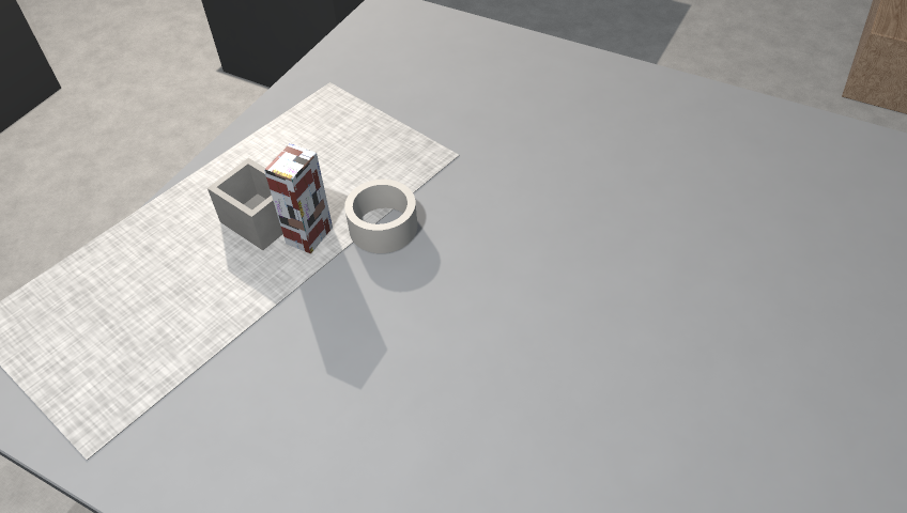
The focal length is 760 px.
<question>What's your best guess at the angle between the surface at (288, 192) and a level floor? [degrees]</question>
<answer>Approximately 90°</answer>
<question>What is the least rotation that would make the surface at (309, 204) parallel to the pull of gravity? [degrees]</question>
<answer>Approximately 0°</answer>
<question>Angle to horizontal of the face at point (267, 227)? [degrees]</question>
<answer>Approximately 90°</answer>
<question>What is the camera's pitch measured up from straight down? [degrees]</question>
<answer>Approximately 40°</answer>
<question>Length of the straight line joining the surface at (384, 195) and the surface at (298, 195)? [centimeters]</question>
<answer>Approximately 15.3 cm</answer>
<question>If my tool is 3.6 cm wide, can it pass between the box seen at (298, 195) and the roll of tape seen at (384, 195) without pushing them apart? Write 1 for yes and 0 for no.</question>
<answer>0</answer>
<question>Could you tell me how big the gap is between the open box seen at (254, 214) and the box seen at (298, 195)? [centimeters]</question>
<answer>Approximately 0.8 cm</answer>
